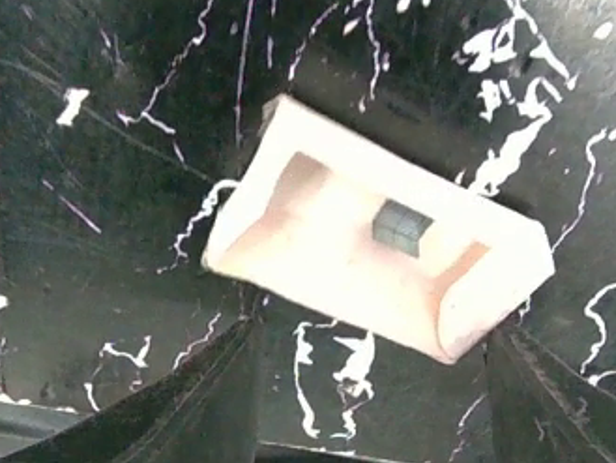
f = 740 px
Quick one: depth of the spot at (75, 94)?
roughly 12.6 cm
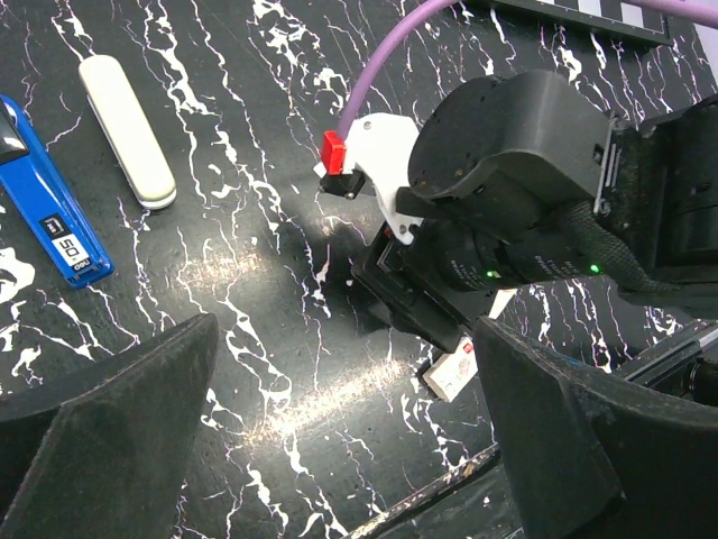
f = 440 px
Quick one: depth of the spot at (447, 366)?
roughly 39.5 cm
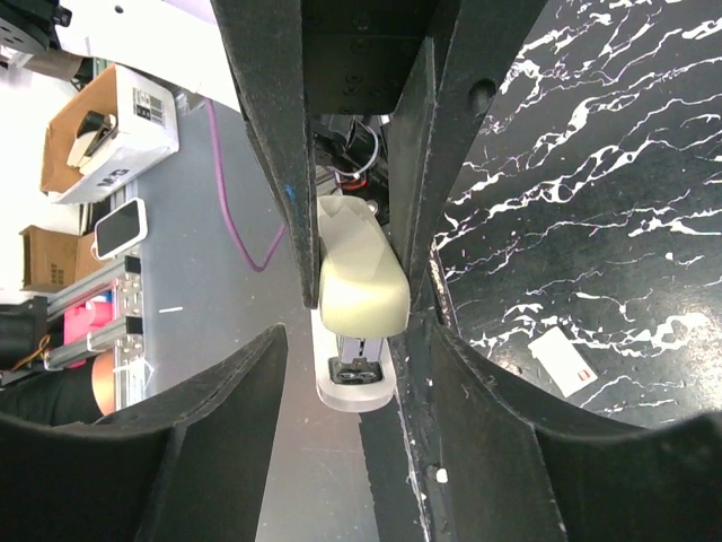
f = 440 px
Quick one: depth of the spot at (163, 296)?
roughly 72.0 cm
